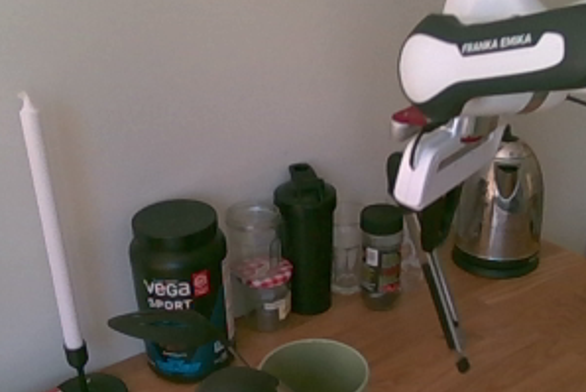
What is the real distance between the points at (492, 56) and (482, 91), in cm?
3.3
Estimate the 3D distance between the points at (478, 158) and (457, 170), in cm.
5.6
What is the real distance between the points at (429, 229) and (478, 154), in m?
0.109
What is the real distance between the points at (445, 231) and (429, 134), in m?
0.180
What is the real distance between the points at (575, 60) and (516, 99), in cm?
16.4
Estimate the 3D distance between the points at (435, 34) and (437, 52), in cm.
1.8
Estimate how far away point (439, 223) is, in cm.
95.8
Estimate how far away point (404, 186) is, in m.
0.867
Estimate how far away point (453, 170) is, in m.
0.903
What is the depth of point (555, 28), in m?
0.594
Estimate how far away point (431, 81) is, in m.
0.717
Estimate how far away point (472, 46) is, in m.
0.669
